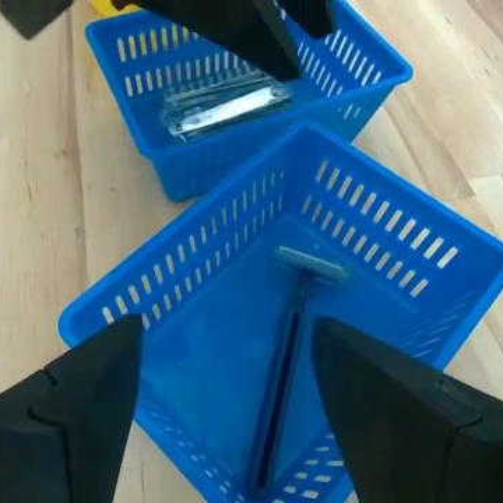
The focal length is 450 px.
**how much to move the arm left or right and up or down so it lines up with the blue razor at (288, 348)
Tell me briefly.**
1.4 inches right and 2.4 inches down, then it's aligned.

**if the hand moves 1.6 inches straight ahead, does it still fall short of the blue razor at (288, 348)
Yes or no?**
Yes

